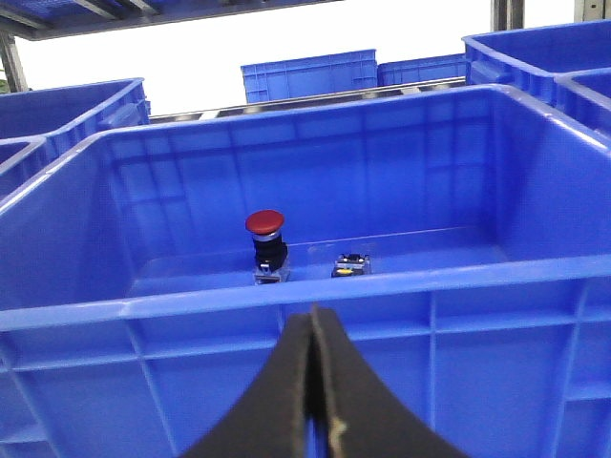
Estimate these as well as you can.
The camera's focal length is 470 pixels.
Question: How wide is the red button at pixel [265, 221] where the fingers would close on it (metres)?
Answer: roughly 0.036 metres

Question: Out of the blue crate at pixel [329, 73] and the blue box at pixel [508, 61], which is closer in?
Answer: the blue box

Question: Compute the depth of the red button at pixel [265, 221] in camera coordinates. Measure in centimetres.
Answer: roughly 44.5 centimetres

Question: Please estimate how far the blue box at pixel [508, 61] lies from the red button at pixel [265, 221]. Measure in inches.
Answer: roughly 14.0 inches

